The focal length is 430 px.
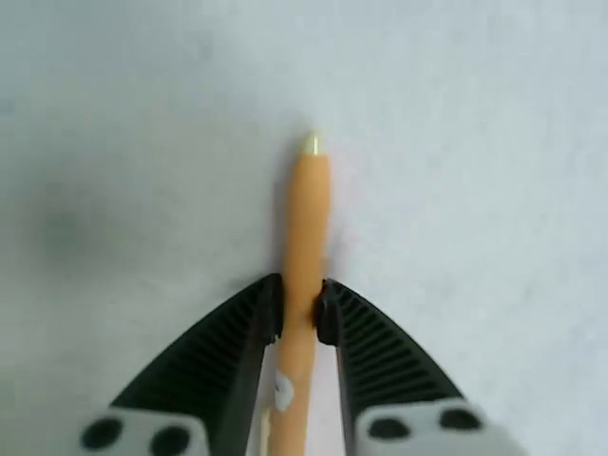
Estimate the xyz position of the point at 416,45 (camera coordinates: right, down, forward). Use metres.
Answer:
(0.025, -0.045, 0.105)

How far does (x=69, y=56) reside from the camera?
0.105 meters

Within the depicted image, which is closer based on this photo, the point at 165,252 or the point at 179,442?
the point at 179,442

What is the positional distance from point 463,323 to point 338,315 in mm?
47

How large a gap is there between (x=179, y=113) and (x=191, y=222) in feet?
0.097

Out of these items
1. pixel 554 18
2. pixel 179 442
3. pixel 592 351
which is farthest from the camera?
pixel 592 351

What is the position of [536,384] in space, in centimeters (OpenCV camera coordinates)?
(7.3, 5.1, 14.2)

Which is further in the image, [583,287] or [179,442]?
[583,287]

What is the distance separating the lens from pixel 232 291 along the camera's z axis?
0.130 m

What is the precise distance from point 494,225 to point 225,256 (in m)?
0.077

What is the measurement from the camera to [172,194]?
11.7 centimetres

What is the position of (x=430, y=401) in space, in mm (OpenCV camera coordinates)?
(24, 35, 87)

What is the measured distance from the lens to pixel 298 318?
126mm

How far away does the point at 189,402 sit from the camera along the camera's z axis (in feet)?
0.279

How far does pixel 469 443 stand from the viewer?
76 mm

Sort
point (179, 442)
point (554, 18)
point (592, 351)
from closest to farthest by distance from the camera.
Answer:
1. point (179, 442)
2. point (554, 18)
3. point (592, 351)

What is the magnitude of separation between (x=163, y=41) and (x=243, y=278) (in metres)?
0.067

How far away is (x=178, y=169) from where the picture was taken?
11.5cm

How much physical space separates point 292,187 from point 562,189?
0.074m

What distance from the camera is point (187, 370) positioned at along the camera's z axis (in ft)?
0.304

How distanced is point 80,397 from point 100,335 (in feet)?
0.088

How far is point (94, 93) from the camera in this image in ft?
0.355
